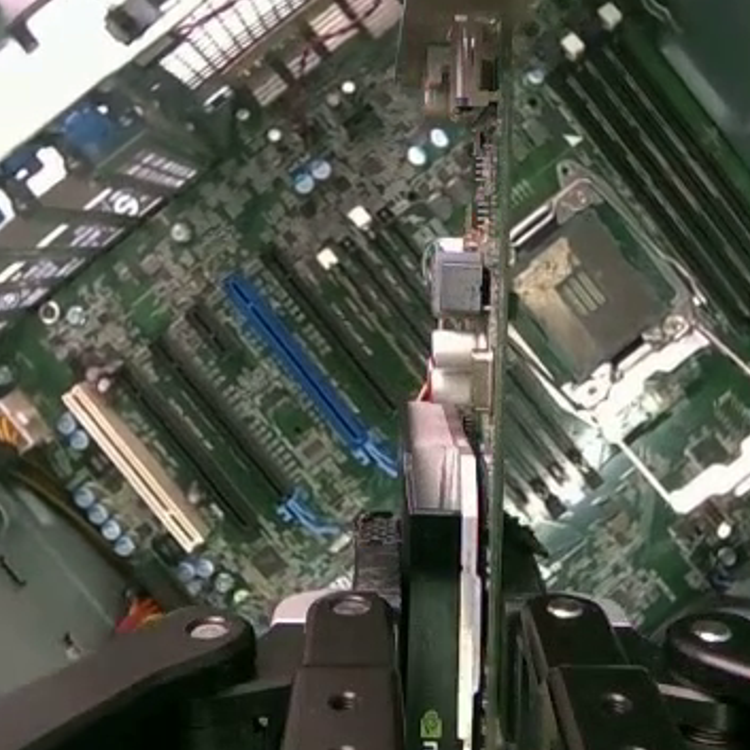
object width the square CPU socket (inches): 1.9
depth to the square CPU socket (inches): 14.4
